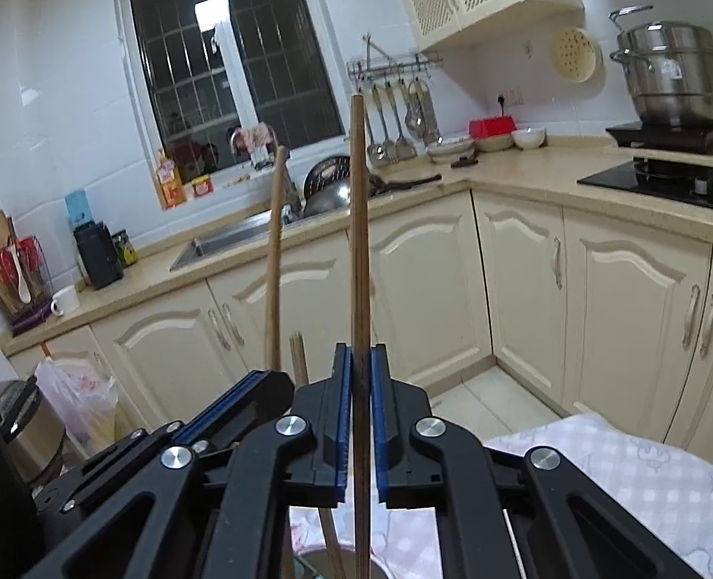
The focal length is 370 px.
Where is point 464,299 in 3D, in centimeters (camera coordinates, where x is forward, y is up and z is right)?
(127.4, -3.9, 37.9)

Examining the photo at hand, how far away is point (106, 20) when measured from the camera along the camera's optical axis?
1.019 metres

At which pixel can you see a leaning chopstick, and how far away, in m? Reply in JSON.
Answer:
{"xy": [326, 523], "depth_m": 0.177}

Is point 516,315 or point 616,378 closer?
point 616,378

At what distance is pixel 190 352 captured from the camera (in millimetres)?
1047

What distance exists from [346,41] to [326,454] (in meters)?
1.724

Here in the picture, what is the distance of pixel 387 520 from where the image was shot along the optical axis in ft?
0.946

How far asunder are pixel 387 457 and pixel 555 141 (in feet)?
5.322

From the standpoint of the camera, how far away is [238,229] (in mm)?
1351

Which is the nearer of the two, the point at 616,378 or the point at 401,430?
the point at 401,430

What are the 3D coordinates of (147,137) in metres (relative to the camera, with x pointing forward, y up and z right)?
(1.315, 0.638, -0.910)

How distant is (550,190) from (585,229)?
0.427ft

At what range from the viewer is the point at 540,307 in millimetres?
999

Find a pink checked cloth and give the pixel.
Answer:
[658, 499]

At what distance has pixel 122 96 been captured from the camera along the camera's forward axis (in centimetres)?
118.4

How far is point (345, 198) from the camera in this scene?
118.4cm

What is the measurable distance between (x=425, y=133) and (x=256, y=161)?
78.1cm

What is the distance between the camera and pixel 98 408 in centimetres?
89.8
